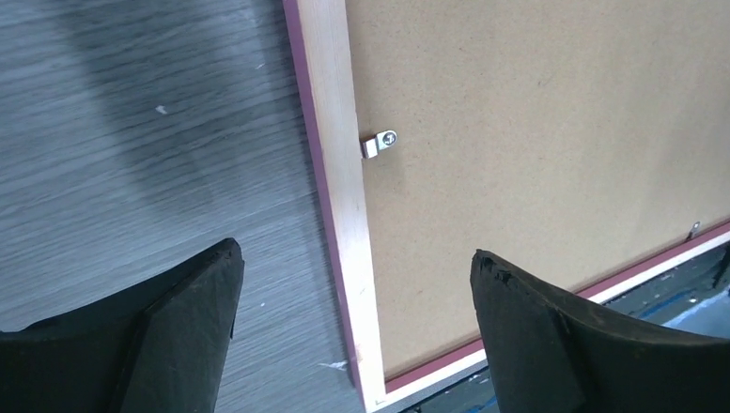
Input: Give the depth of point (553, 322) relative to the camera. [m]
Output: 0.083 metres
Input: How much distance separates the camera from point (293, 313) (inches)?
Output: 8.6 inches
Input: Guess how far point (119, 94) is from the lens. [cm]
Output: 13.0 centimetres
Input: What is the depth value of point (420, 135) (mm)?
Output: 176 millimetres
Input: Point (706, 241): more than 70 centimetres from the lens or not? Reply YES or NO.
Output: NO
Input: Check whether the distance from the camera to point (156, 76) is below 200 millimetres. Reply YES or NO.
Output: YES
